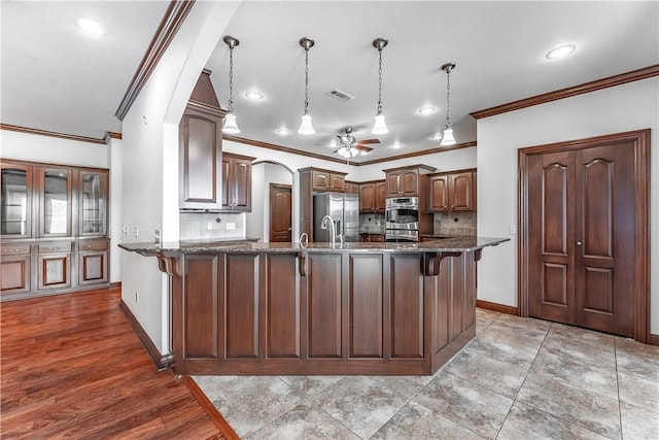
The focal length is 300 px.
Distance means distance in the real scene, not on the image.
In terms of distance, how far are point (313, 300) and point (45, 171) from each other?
5.17m

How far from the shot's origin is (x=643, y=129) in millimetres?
3027

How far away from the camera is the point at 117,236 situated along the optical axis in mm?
5289

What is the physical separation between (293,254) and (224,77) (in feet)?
6.74

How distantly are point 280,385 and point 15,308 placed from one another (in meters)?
4.42

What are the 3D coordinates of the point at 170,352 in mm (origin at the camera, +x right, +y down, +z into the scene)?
(-1351, 1128, 2559)

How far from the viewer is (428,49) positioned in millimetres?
2631

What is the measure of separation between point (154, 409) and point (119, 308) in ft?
9.04

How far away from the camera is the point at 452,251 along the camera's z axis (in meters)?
2.17

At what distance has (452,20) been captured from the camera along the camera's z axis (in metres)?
2.24

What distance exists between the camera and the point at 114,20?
2.22 metres

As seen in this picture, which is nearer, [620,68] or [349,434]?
[349,434]

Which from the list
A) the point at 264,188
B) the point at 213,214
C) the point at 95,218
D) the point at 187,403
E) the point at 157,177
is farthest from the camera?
the point at 264,188

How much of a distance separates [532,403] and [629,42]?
2999mm

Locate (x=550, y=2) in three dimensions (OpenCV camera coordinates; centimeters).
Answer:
(151, -149, 206)

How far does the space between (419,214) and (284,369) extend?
14.1 ft

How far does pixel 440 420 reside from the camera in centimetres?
186

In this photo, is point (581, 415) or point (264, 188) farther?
point (264, 188)

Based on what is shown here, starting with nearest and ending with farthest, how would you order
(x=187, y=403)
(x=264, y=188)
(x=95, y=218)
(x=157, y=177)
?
(x=187, y=403) → (x=157, y=177) → (x=95, y=218) → (x=264, y=188)

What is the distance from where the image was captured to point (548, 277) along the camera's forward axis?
366cm

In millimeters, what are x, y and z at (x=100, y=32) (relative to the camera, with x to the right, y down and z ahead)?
(-1797, -1470, 2363)

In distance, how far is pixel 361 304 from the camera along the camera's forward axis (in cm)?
240

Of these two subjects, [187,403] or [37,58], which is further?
[37,58]
